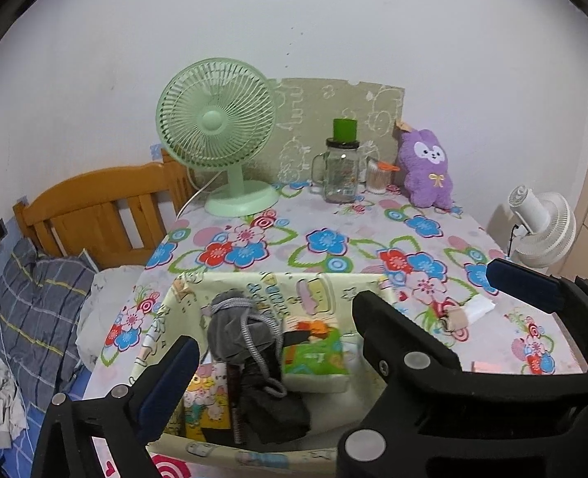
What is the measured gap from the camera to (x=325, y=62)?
510 mm

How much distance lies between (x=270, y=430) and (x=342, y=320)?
0.129 m

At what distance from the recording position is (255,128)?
0.410 m

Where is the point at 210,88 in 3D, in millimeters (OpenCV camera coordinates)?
(-138, -252, 348)

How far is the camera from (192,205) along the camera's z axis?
23.25 inches

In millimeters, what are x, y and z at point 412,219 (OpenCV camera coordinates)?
(256, -47, 507)

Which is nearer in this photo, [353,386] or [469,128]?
[353,386]

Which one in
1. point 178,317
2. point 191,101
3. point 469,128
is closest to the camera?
point 178,317

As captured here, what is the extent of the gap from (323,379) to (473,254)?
1.333ft

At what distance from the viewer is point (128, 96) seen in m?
0.508

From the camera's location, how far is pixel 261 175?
674 millimetres

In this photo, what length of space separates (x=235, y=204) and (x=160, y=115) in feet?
0.811

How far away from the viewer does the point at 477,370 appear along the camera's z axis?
207 millimetres

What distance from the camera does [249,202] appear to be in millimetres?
534

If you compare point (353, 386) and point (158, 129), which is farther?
point (158, 129)

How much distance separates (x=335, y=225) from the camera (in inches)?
18.93

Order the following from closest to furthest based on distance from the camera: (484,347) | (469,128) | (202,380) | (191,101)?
(202,380) → (484,347) → (191,101) → (469,128)

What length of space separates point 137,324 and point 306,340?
24.7 cm

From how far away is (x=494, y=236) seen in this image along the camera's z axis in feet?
2.562

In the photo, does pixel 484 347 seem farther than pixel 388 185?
No

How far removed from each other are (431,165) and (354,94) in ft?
0.854

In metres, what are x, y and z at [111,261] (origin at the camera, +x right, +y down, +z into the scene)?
(-0.683, 0.062, 0.762)

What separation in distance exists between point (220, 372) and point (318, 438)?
0.338ft
